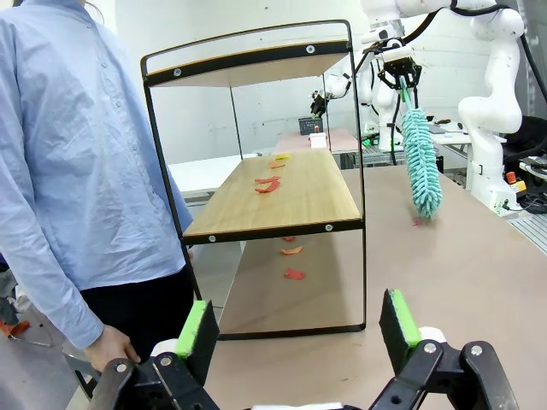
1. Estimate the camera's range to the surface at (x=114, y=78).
18.9 inches
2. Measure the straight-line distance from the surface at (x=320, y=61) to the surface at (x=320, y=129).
87.3 inches
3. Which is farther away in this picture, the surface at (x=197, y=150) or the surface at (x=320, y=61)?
the surface at (x=197, y=150)
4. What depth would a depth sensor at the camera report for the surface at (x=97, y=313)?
18.3 inches
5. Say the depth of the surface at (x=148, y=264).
19.9 inches
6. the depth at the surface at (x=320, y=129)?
95.8 inches
